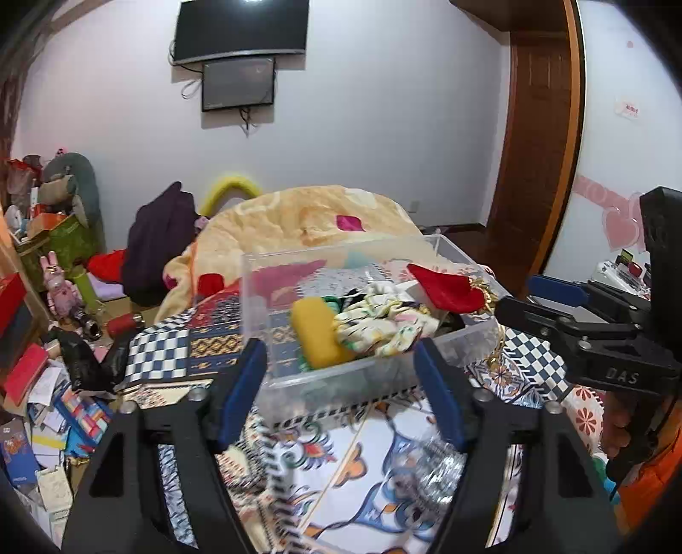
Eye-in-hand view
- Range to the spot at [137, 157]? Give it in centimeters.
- 104.6 cm
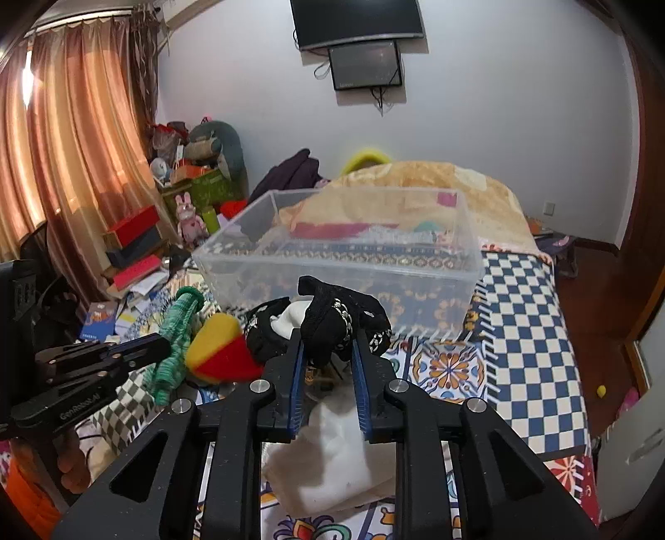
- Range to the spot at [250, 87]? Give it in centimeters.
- 135.5 cm
